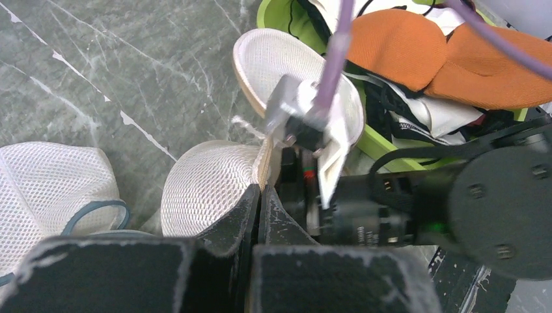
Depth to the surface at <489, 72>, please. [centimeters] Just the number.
29.5
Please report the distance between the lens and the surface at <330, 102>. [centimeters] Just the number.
15.6
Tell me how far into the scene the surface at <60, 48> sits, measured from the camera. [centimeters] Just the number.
35.2
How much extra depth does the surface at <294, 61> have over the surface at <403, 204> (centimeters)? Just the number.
12.3
